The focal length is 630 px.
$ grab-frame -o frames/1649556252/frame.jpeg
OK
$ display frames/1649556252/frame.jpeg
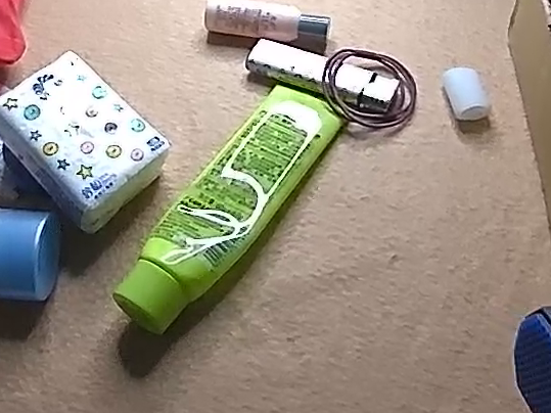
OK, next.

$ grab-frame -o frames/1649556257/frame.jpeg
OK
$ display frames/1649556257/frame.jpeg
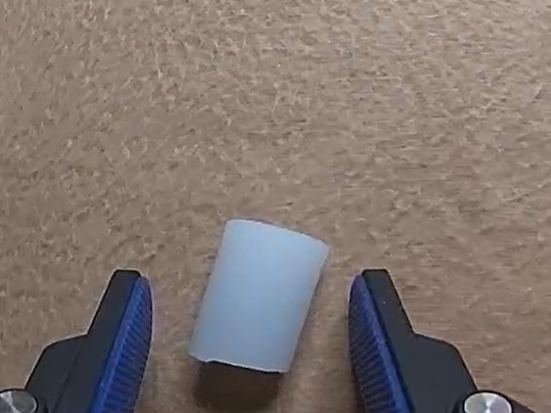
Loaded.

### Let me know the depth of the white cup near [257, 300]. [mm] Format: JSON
{"estimate_mm": 116}

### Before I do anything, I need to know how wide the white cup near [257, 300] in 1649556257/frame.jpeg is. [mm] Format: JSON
{"estimate_mm": 20}

